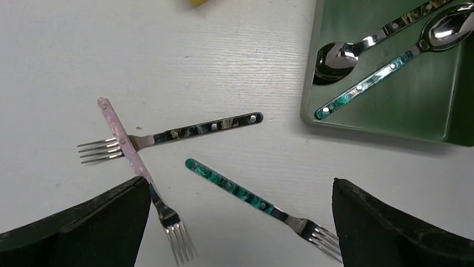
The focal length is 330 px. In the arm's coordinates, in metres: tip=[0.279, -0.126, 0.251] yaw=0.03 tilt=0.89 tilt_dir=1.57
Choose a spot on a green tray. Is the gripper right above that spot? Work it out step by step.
Green tray: pixel (435, 99)
Going straight down, the gripper lands at: (240, 163)
Offset right in the image ~ 0.230 m
Offset up in the image ~ 0.075 m
Image right, in the arm's axes = (cos(yaw), sin(yaw)) = (cos(0.03), sin(0.03)) = (1.000, 0.030)
Image up, in the arm's axes = (-sin(yaw), cos(yaw)) = (-0.030, 1.000)
Move = offset right * image right + offset up * image up = 0.230 * (1.000, 0.030) + 0.075 * (-0.030, 1.000) = (0.228, 0.082) m
New position = tip + move = (0.279, -0.126) + (0.228, 0.082) = (0.507, -0.044) m
Length of the move = sqrt(0.228**2 + 0.082**2) = 0.242 m
Lined up (within 0.02 m)? 0.242 >= 0.02, so no
